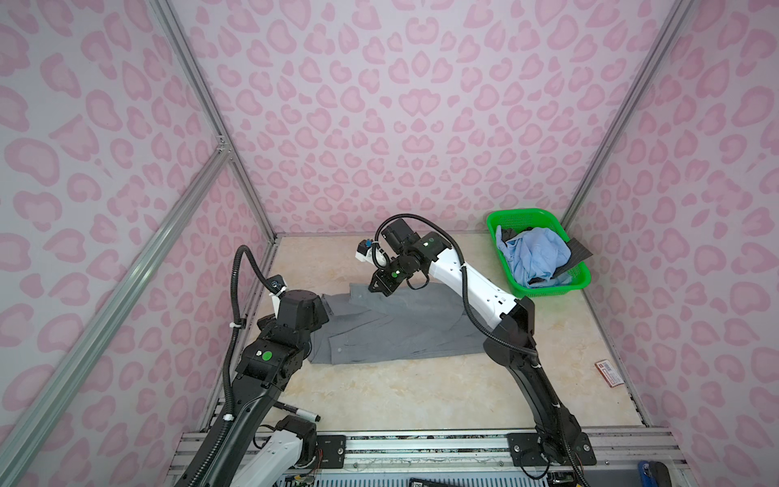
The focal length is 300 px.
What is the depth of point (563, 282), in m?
1.03
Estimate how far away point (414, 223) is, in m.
1.24
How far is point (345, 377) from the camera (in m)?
0.87
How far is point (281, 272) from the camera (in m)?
1.12
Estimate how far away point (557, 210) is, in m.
1.19
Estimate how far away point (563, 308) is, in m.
1.00
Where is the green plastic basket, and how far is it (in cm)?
(515, 217), 118.4 cm
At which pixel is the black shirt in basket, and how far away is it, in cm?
(578, 253), 100.9 cm
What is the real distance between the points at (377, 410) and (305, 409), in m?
0.19
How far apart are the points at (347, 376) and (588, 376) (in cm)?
69.3
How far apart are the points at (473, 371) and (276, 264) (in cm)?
78.8
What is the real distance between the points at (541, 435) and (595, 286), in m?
0.62
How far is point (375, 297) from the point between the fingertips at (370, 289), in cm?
3.5
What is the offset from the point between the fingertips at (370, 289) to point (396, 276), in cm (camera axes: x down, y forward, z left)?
-4.0, -9.4, -7.3
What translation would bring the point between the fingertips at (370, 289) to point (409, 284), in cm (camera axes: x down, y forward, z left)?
-2.0, -7.5, -10.8
